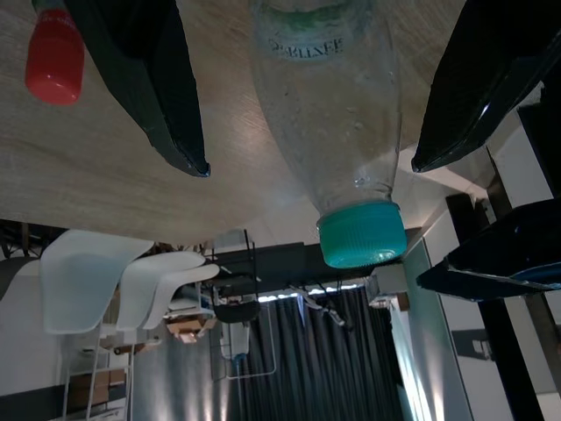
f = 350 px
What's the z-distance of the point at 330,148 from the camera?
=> The camera is separated from the point at 330,148 by 11 centimeters.
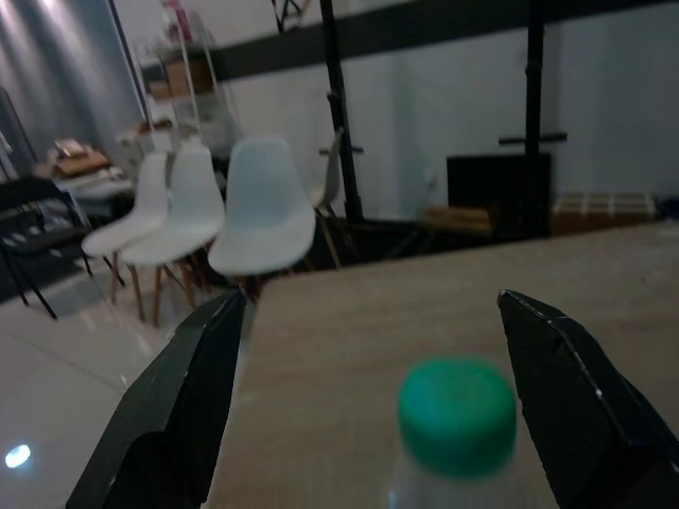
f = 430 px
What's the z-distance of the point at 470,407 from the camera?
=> The camera is separated from the point at 470,407 by 11 centimeters.
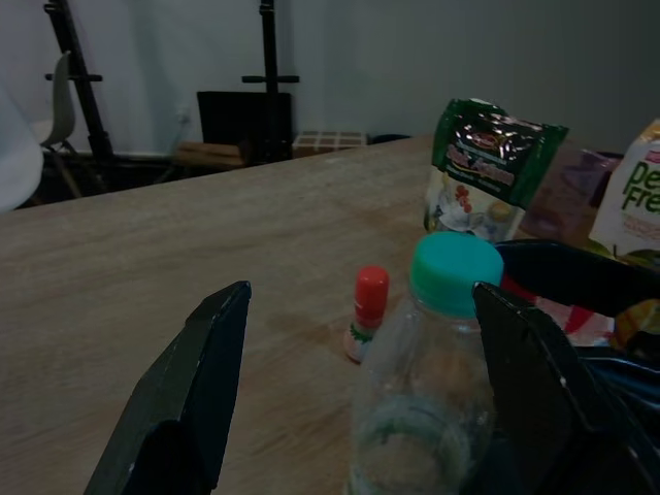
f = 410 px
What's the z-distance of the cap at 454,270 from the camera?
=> The camera is separated from the cap at 454,270 by 14 centimeters.
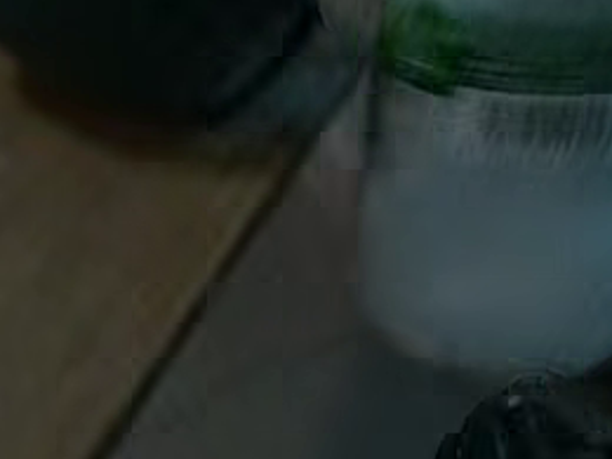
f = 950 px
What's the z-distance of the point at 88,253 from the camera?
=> The camera is separated from the point at 88,253 by 24 centimeters.
